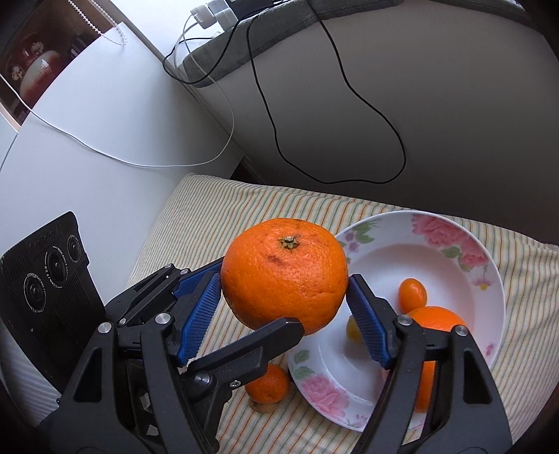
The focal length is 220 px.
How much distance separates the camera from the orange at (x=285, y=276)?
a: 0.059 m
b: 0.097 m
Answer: b
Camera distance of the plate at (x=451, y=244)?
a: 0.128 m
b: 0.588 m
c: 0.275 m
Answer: a
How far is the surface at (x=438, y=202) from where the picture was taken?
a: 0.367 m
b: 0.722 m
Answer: a
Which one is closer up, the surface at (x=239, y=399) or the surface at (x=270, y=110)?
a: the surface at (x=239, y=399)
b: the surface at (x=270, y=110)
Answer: a
